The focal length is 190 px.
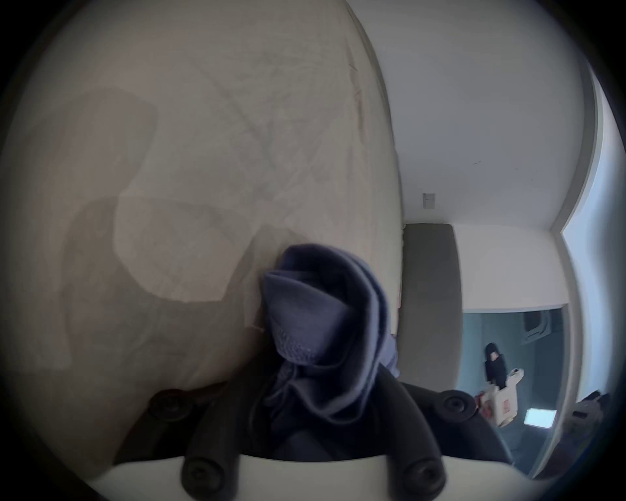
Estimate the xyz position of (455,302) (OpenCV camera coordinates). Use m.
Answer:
(1.018, 0.370, 1.040)

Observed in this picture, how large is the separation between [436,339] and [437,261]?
61.4 centimetres

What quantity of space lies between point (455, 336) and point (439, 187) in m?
1.142

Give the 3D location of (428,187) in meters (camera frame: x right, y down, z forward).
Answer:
(0.945, -0.526, 1.274)

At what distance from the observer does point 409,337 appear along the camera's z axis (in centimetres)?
105.9

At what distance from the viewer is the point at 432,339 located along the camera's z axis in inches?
38.78

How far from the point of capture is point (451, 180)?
113.2cm

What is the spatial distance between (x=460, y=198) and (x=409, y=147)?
2.141 ft

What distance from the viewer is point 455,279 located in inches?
44.48

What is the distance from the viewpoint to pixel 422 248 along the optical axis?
1.389 m

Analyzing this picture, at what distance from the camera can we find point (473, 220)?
1324 millimetres

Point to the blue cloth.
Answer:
(315,322)

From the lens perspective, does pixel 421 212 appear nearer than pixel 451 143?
No

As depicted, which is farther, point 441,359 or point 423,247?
point 423,247

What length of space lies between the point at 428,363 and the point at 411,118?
1.594m

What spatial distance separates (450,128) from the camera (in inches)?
32.21

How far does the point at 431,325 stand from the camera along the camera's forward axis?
1038mm
